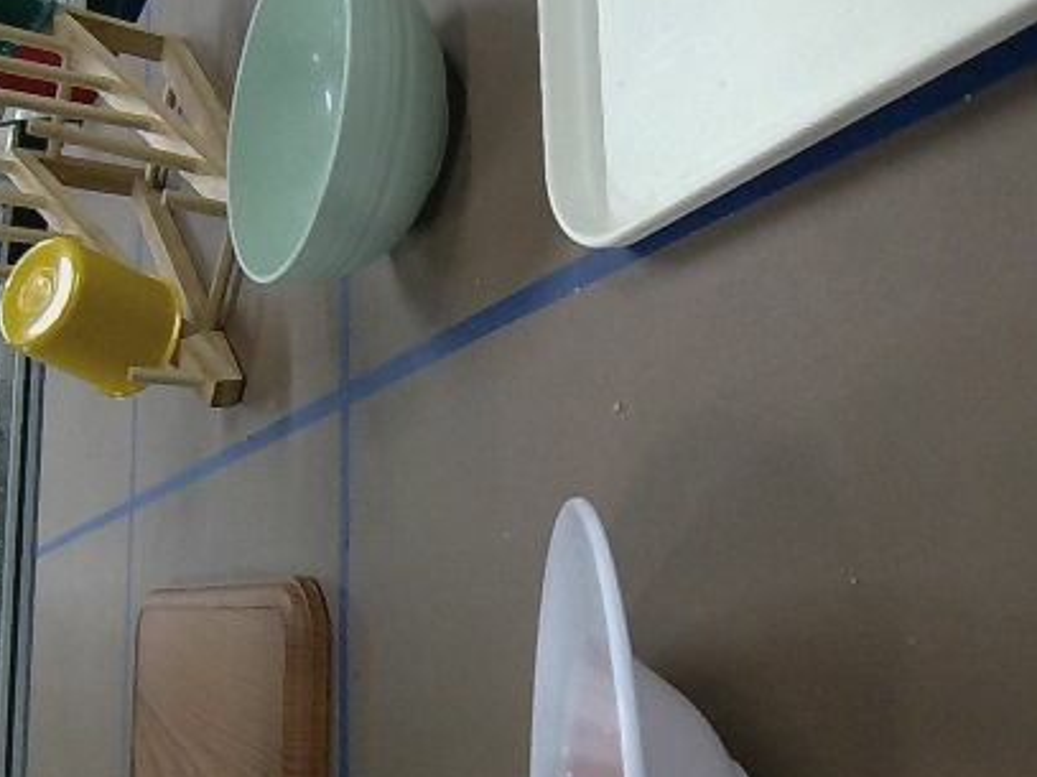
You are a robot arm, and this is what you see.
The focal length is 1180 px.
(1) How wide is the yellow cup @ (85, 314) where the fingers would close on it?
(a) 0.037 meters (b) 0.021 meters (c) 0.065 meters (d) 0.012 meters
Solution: c
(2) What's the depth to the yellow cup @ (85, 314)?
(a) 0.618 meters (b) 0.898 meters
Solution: a
